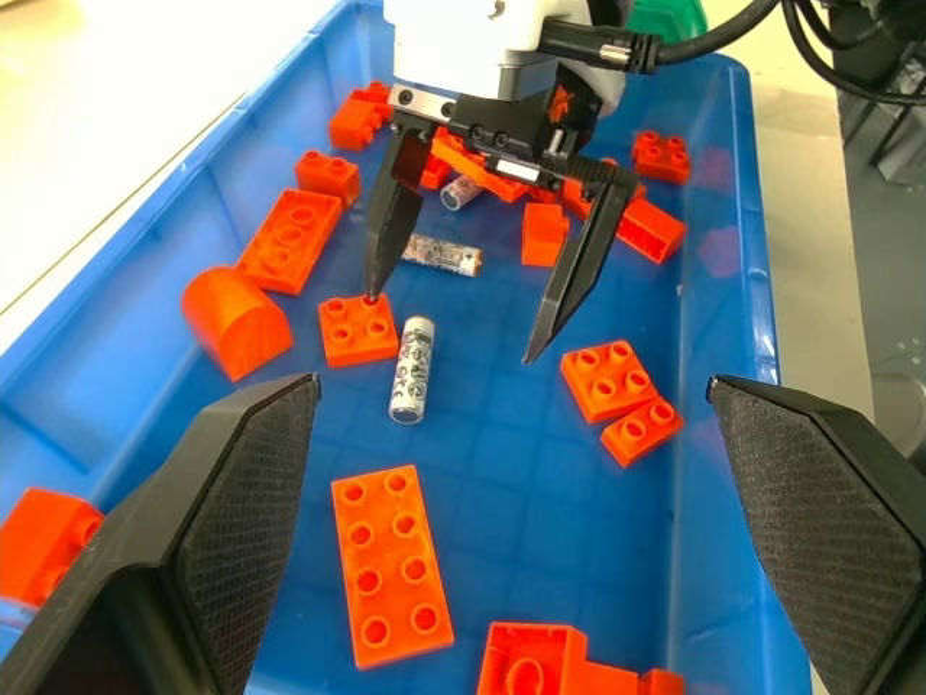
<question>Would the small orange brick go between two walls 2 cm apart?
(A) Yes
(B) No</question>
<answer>(B) No</answer>
